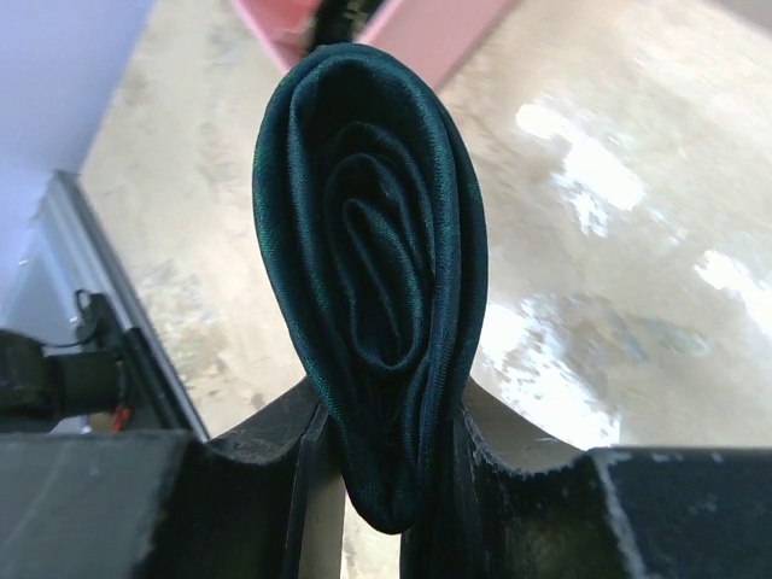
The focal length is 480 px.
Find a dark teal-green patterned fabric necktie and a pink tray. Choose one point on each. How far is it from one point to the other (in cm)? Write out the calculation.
Dark teal-green patterned fabric necktie: pixel (370, 220), depth ≈ 10.3 cm
Pink tray: pixel (430, 35), depth ≈ 25.7 cm
Difference across the image ≈ 12.8 cm
Depth difference = 25.7 - 10.3 = 15.4 cm
Distance = sqrt(difference across the image^2 + depth difference^2) = sqrt(12.8^2 + 15.4^2) = 20.0 cm
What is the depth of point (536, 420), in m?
0.267
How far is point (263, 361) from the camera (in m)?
0.389
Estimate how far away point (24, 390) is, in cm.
38.6
